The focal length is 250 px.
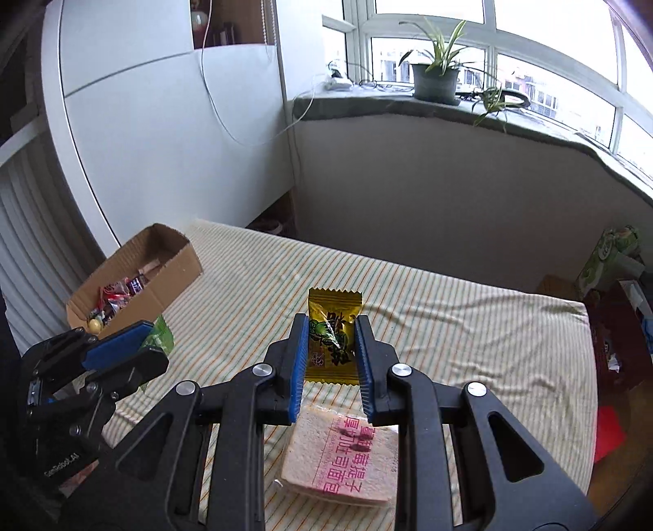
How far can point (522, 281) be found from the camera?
661mm

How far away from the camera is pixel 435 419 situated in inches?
2.08

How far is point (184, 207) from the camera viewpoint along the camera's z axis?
492 mm

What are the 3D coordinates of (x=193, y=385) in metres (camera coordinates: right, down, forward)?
(-0.044, 0.041, 0.066)

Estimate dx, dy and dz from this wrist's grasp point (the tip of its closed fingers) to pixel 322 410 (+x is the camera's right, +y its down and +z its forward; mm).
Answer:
(-6, 98, 64)

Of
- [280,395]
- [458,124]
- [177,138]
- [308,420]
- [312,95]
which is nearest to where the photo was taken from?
[280,395]

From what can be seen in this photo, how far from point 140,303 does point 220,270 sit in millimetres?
143

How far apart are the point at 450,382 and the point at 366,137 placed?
62.3cm

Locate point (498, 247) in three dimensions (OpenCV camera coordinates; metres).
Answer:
(0.520, -0.034, 0.640)

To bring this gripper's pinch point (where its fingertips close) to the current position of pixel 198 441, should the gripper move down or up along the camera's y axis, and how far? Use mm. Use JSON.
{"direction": "down", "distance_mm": 18}

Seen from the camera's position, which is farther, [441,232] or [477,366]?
[441,232]

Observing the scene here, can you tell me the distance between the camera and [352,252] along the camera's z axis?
933 mm

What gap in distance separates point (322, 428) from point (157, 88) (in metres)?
0.60

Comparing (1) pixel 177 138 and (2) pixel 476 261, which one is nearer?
(1) pixel 177 138

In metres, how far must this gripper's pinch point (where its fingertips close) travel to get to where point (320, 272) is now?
0.23

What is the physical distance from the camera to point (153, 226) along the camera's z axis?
403 mm

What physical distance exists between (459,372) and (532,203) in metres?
0.56

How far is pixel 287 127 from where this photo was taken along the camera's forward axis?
71.7cm

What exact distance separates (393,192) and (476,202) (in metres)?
0.25

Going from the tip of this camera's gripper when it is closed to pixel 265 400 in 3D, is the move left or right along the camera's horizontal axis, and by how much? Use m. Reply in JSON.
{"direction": "left", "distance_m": 0.020}

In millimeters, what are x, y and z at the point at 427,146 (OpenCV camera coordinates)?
(259, -292, 571)

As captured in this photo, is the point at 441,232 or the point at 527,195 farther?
the point at 441,232

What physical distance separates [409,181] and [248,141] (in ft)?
1.51

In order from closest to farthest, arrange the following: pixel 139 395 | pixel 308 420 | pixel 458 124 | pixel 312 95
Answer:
pixel 308 420 → pixel 139 395 → pixel 458 124 → pixel 312 95

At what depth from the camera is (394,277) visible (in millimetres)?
338

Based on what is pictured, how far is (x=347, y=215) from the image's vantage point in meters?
0.84

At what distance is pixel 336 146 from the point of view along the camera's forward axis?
2.267 ft
